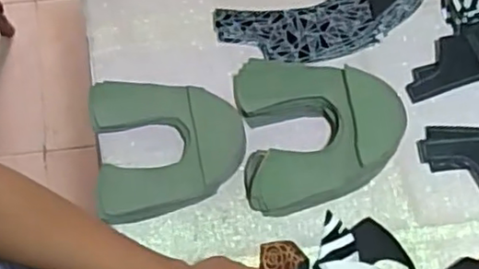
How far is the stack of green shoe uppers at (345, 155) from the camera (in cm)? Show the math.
Endpoints: (239, 111), (406, 112)
Real size ≈ 18.4 cm
Size in the image = √((406 − 239)² + (112 − 111)²) = 167 px
Focal length ≈ 630 px
Distance = focal length × real size ÷ size in the image = 630 × 18.4 ÷ 167 = 69.4 cm
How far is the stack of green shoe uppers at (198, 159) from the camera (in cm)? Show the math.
Endpoints: (93, 127), (244, 127)
Real size ≈ 16.7 cm
Size in the image = 244 − 93 = 151 px
Distance = focal length × real size ÷ size in the image = 630 × 16.7 ÷ 151 = 69.7 cm
